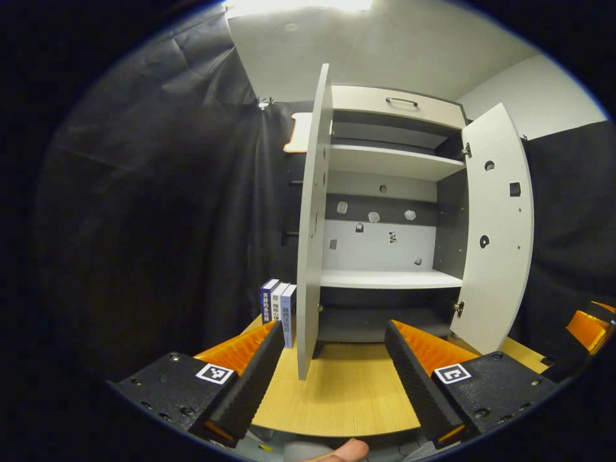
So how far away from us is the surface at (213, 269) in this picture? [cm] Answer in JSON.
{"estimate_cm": 75.7}
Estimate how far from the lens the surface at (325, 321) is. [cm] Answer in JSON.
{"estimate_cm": 70.9}
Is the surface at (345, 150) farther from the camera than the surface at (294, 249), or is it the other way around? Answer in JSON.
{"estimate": "surface at (294, 249)"}
